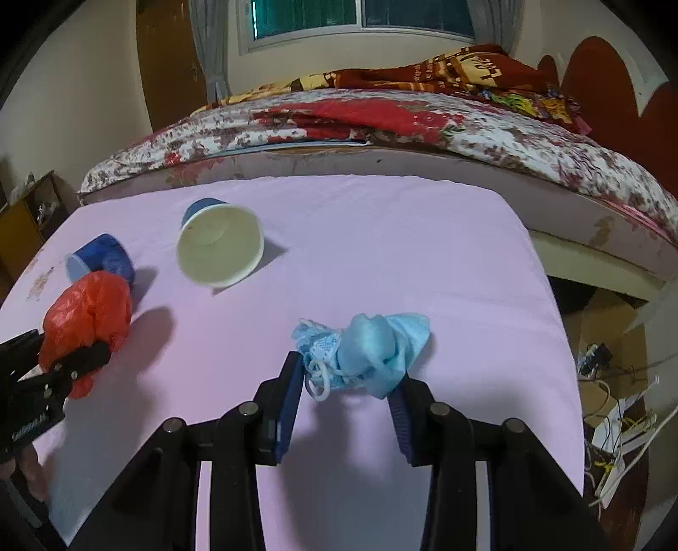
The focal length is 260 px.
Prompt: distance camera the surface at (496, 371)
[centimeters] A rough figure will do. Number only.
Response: 14

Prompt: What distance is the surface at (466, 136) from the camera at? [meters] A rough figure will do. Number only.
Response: 0.29

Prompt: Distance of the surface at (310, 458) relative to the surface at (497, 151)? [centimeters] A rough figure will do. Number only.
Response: 41

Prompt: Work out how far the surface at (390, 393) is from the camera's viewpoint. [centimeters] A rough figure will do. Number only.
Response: 9

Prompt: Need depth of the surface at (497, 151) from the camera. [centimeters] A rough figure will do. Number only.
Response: 29

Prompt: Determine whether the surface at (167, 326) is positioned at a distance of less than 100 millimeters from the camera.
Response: no

